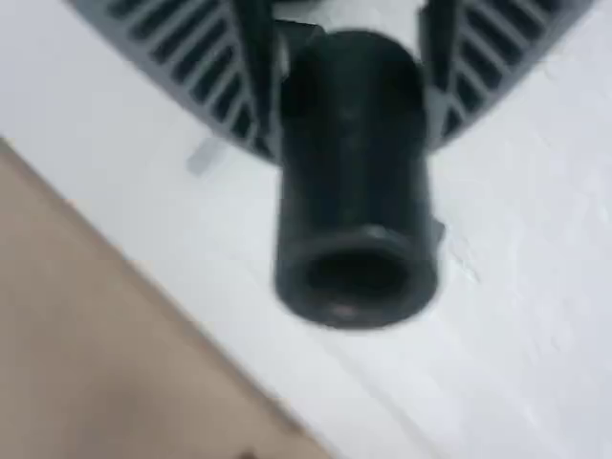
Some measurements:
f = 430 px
Please report the distance between the lens and the spot at (136, 347). I need it in centimeters.
26.2 cm
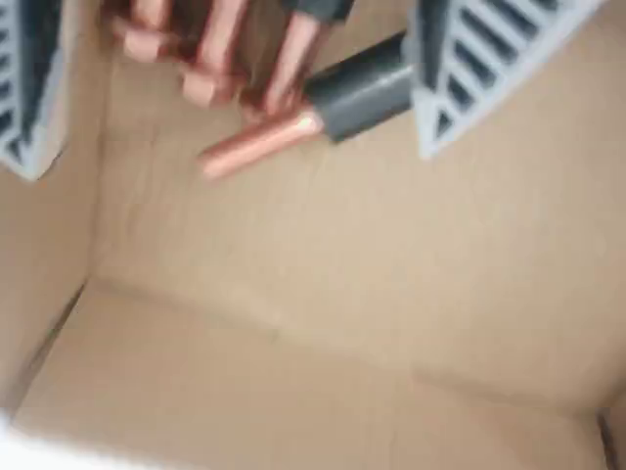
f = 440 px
Please report the distance between the lens and the spot at (588, 208). I need it in centimeters.
14.3 cm
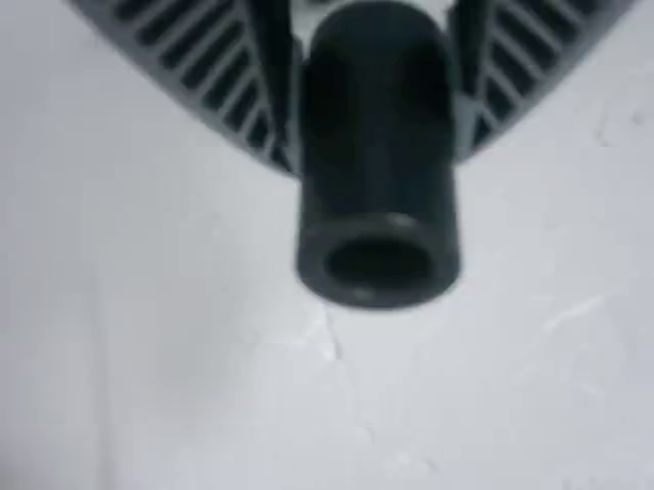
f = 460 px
Please report the distance between the lens and the spot at (142, 89). I need it in centimeters.
15.7 cm
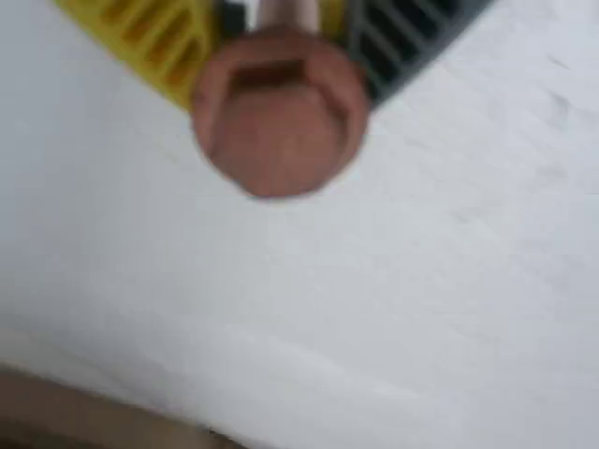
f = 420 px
Please report the distance between the lens and the spot at (155, 409). I need it in centimeters.
31.3 cm
